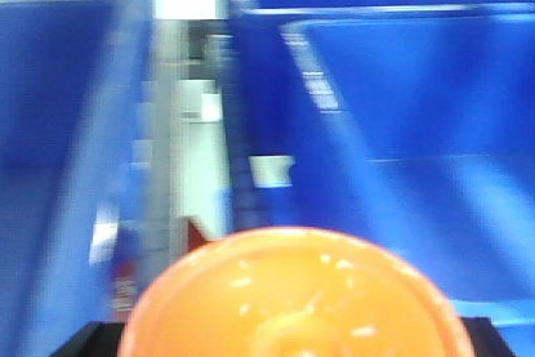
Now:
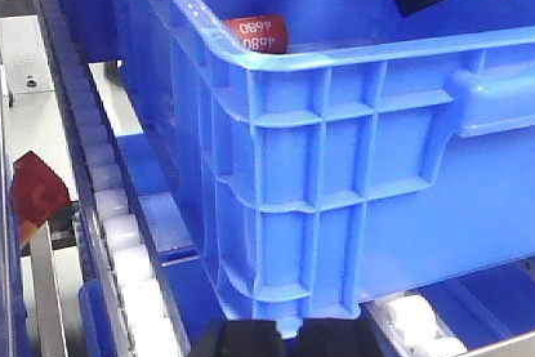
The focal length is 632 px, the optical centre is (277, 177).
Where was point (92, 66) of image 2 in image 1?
[260, 158]
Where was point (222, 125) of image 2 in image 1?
hidden
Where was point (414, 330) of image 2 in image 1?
out of view
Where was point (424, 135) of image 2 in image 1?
out of view
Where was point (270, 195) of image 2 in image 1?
out of view
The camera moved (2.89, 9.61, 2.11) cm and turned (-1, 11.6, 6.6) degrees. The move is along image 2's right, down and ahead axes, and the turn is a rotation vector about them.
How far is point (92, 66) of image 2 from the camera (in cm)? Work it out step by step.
In image 1: (260, 158)
Lens distortion: small
Without the rotation = (260, 158) rotated by (1, -11.6, -6.6) degrees = (127, 156)
Parallax in y = 156 - 66 = 90 px
Pixels from centre = 156 - 177 = -21 px
Depth = (focal length · move down - pixels from centre · move ahead) / parallax = (632 · 9.61 - (-21) · 2.11) / 90 = (6073.52 - (-44.31)) / 90 = 6117.83 / 90 = 68.0 cm
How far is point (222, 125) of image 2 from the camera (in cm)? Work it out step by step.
In image 1: hidden, so can't triangulate
Estimated depth ≈ 31.7 cm
